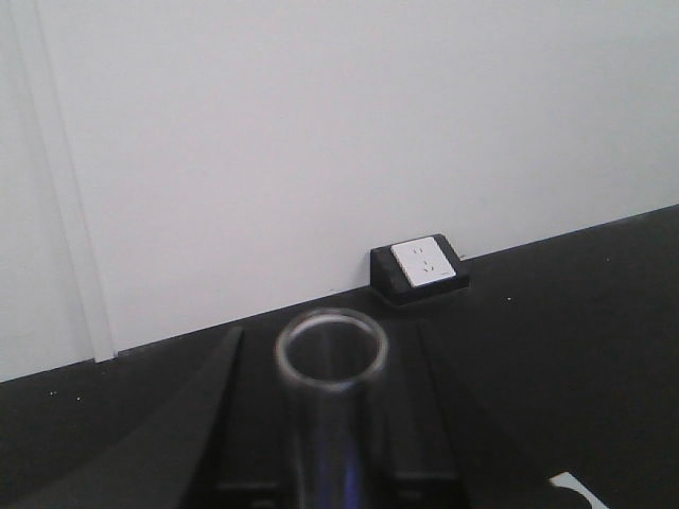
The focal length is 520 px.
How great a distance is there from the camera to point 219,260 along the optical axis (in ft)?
2.54

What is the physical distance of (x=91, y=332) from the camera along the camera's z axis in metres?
0.72

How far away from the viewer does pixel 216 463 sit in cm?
8.1

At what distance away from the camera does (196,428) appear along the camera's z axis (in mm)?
82

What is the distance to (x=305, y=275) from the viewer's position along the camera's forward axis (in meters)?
0.85

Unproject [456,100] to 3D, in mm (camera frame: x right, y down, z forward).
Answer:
(210, -218, 866)

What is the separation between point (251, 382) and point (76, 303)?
26.92 inches

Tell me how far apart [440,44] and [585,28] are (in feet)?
1.01

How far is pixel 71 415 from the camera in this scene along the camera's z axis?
628mm

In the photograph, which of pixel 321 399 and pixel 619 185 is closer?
pixel 321 399

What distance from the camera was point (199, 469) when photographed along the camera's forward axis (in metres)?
0.07

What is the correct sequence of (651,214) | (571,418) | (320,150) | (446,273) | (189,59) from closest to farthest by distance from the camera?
1. (571,418)
2. (189,59)
3. (320,150)
4. (446,273)
5. (651,214)

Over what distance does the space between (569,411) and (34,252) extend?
0.67 metres

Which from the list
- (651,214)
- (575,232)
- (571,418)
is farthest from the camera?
(651,214)

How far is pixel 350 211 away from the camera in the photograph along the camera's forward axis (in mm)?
847

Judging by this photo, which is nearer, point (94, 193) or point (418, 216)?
point (94, 193)

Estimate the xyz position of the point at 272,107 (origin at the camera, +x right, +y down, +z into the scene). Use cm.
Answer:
(-7.9, -17.5, 73.3)

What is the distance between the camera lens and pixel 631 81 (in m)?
1.03

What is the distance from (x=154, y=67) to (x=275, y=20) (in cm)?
17.0

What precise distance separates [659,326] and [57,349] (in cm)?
84.4

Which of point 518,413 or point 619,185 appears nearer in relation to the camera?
point 518,413

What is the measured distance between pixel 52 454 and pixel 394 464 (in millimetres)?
613

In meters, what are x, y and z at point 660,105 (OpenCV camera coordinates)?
(0.684, -0.263, 1.092)
